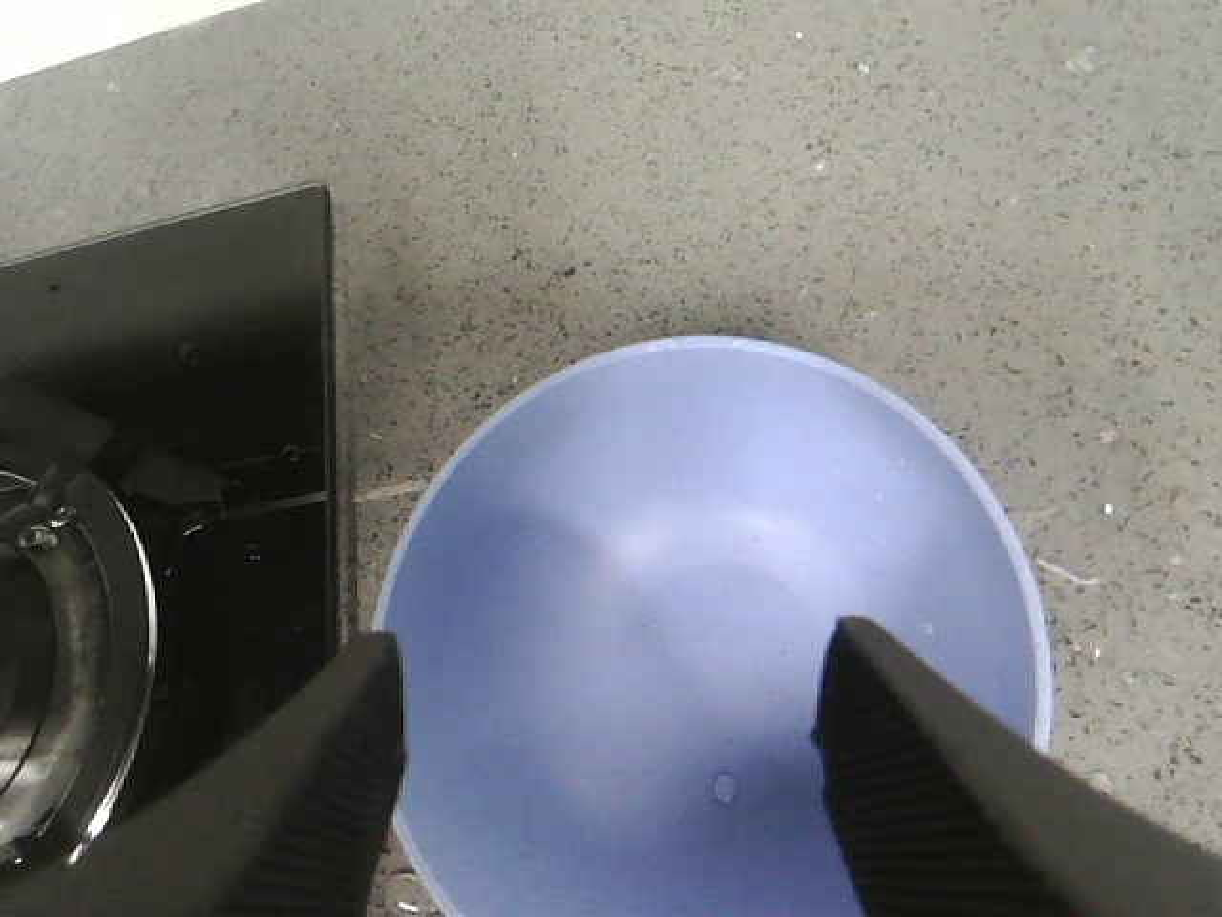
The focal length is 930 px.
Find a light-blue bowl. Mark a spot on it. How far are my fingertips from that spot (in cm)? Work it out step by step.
Where the fingertips would meet: at (624, 692), depth ≈ 11.7 cm
Light-blue bowl: at (625, 574), depth ≈ 28.1 cm
Forward = object depth - fingertip depth = 28.1 - 11.7 = 16.4 cm
Right of the fingertips ≈ 0.1 cm
Down from the fingertips ≈ 0.9 cm
Total distance = √(forward² + right² + down²) = √(16.4² + 0.1² + 0.9²) = 16.4 cm
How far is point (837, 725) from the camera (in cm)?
10.9
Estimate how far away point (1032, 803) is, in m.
0.07
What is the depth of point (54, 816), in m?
0.29
